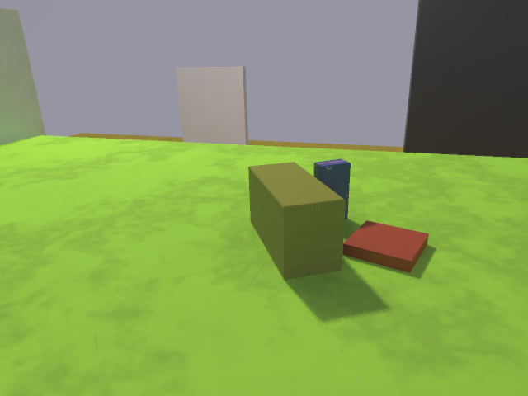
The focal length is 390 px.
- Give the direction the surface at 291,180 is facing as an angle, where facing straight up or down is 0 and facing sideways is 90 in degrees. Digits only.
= 0
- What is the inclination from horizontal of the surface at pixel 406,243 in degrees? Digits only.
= 0
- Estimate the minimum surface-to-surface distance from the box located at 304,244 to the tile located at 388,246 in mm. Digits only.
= 11
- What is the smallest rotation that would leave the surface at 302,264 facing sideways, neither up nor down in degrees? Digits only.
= 0
